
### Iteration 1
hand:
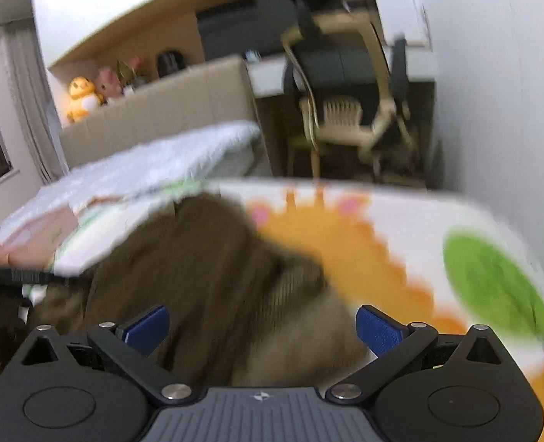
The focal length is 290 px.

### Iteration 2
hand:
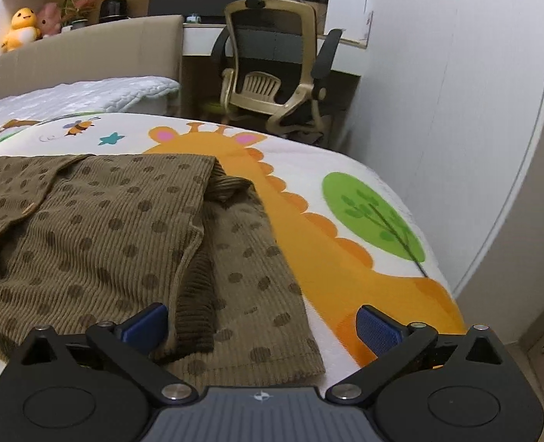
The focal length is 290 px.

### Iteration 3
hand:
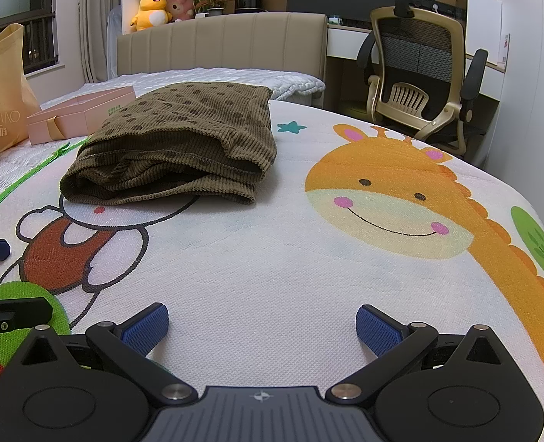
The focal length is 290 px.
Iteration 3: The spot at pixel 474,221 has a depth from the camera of 0.22 m.
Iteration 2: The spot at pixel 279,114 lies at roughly 1.08 m from the camera.
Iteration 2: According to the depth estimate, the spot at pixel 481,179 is 0.51 m from the camera.
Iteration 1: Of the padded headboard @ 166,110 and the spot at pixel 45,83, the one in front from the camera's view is the padded headboard @ 166,110.
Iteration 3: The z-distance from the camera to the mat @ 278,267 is 0.17 m.
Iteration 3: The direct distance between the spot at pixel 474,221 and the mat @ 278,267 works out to 0.19 m.
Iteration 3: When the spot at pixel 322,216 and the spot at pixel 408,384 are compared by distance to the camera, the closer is the spot at pixel 408,384.
